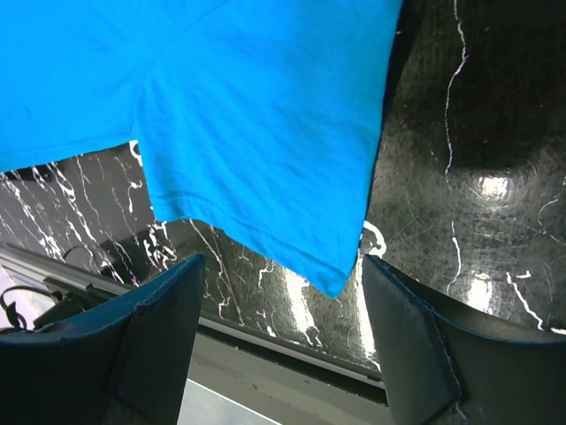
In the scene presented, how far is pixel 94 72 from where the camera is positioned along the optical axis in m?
0.25

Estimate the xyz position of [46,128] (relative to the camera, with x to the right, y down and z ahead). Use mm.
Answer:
(-226, -82, 323)

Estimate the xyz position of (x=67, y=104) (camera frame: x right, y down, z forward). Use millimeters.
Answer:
(-182, -93, 285)

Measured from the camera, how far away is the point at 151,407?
0.297 feet

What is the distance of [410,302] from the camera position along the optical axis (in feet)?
0.30

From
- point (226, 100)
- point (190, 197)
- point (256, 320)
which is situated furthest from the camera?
point (256, 320)

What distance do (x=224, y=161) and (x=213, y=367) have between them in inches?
11.85

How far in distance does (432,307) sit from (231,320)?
28.9cm

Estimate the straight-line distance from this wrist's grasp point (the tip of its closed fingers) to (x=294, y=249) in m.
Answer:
0.09

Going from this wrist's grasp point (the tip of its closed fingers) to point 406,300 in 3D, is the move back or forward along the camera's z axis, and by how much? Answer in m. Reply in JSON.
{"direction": "back", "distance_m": 0.054}

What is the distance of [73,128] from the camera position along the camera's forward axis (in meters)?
0.30

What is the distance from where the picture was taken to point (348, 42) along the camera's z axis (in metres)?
0.15

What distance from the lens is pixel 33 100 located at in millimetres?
307

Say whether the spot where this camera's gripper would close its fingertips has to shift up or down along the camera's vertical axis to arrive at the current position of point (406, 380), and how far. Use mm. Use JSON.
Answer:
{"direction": "down", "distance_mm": 27}

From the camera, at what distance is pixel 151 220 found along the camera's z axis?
32.2 cm

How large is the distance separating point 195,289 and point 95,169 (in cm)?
25.0

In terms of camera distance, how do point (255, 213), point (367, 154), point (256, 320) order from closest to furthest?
point (367, 154) < point (255, 213) < point (256, 320)

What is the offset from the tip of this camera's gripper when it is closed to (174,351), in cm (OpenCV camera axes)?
(-3.3, 2.3, -4.1)

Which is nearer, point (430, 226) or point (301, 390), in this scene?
point (430, 226)

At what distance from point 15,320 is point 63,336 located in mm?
567

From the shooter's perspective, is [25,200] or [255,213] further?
[25,200]

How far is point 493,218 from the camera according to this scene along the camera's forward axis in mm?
165

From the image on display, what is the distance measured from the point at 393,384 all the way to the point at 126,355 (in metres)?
0.08

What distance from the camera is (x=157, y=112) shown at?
0.749ft

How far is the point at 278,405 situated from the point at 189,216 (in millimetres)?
252

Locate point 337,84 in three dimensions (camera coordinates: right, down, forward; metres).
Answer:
(0.024, -0.062, 0.164)
